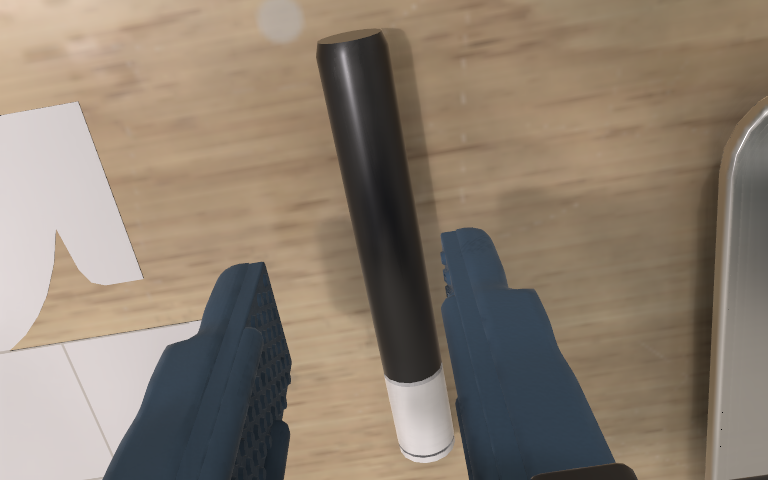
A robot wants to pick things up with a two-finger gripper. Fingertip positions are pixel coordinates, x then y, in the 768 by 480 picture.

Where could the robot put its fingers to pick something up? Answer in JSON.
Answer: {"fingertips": [[321, 272], [466, 248]]}

